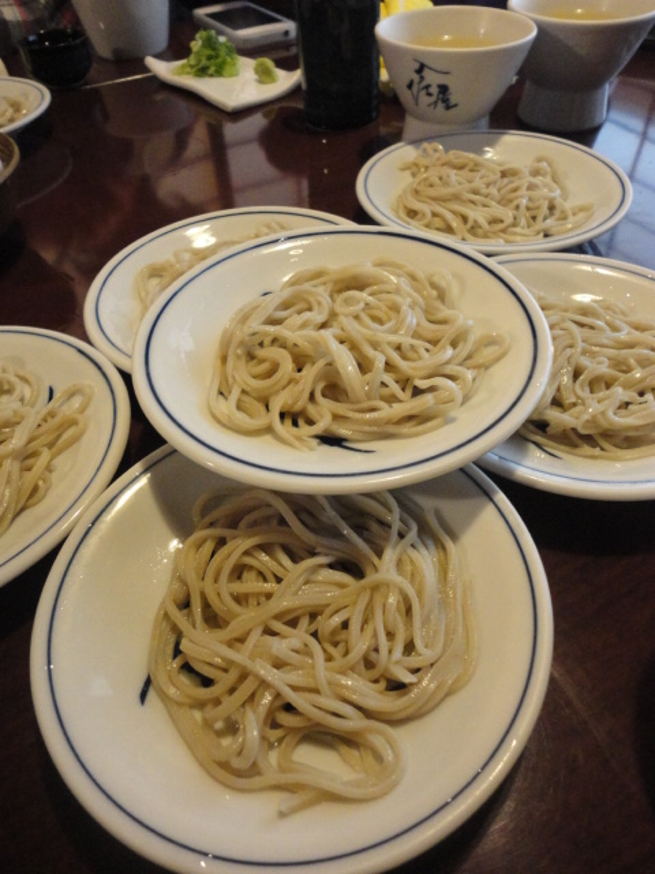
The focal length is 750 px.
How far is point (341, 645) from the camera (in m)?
0.258
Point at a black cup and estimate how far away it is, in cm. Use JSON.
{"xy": [57, 56], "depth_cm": 67.3}
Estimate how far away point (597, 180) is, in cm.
46.3
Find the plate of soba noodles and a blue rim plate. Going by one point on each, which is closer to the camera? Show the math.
Plate of soba noodles: at (341, 361), depth ≈ 28.3 cm
Blue rim plate: at (161, 766), depth ≈ 22.5 cm
Depths: 22.5 < 28.3
Closer: blue rim plate
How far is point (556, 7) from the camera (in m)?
0.543
